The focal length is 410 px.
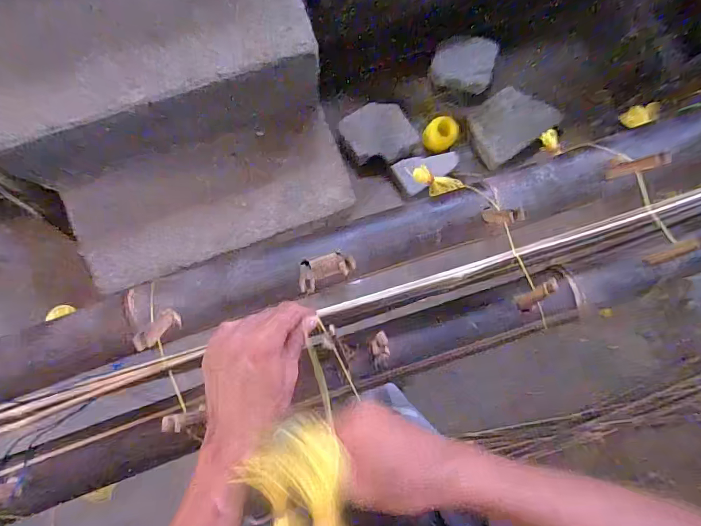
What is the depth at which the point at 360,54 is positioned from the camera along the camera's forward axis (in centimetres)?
129.2

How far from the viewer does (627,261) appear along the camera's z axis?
0.43m

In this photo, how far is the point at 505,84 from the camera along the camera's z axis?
132.7 cm

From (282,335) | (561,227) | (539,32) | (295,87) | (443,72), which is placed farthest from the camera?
(443,72)

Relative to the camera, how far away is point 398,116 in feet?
4.48

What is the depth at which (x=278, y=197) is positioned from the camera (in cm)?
116.1

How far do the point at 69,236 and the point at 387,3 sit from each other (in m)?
1.11

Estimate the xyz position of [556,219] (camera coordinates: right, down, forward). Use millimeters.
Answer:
(224, -48, 454)

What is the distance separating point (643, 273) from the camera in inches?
16.67

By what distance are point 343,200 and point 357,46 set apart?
50.5 cm

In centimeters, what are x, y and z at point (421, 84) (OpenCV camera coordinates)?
(22.9, -58.7, 135.5)

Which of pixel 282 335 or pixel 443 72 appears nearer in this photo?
pixel 282 335

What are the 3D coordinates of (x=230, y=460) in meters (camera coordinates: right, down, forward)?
(-0.087, 0.142, 0.295)

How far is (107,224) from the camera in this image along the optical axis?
108.0 cm

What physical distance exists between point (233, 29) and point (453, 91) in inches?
29.46

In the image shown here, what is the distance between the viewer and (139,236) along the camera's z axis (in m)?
1.14

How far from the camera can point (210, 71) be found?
940 mm

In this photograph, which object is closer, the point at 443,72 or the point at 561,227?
the point at 561,227

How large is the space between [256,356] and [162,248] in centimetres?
99.4

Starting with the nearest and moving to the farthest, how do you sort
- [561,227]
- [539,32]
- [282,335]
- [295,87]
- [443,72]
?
[282,335] → [561,227] → [295,87] → [539,32] → [443,72]

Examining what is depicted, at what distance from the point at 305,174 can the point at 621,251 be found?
2.740 feet

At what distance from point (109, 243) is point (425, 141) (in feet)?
3.26
